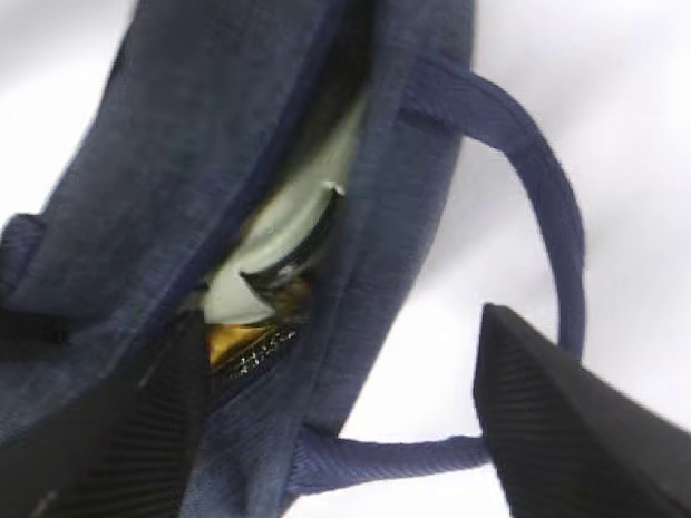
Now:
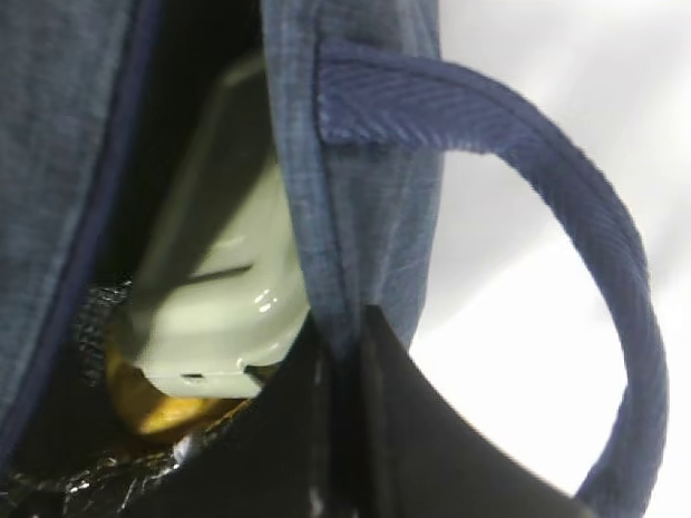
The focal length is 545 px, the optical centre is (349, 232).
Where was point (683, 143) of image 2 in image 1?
[607, 203]
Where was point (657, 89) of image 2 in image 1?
[591, 160]
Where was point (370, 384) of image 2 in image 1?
on the gripper
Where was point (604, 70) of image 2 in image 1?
[555, 140]
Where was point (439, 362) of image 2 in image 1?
[405, 360]
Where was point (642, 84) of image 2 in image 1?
[581, 154]
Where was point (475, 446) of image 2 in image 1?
on the gripper
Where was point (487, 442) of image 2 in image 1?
on the gripper
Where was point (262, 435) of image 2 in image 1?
on the gripper
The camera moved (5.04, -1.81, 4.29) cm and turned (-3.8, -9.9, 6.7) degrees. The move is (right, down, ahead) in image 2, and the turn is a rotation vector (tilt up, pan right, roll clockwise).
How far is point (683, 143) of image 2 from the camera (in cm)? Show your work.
Same point in image 1: (607, 203)
Lens distortion: small
Without the rotation = (607, 203) rotated by (3.8, 9.9, -6.7) degrees = (728, 122)
Disparity in x = 728 − 683 = 45 px
Pixels from centre = 728 − 349 = 379 px
Depth = (focal length × move right − pixels from centre × move ahead) / disparity = (545 × 5.04 − 379 × 4.29) / 45 = (2746.8 − 1625.91) / 45 = 1120.89 / 45 = 24.9 cm
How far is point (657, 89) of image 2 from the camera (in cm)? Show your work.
Same point in image 1: (591, 160)
Lens distortion: small
Without the rotation = (591, 160) rotated by (3.8, 9.9, -6.7) degrees = (705, 77)
Disparity in x = 705 − 657 = 48 px
Pixels from centre = 705 − 349 = 356 px
Depth = (focal length × move right − pixels from centre × move ahead) / disparity = (545 × 5.04 − 356 × 4.29) / 48 = (2746.8 − 1527.24) / 48 = 1219.56 / 48 = 25.4 cm
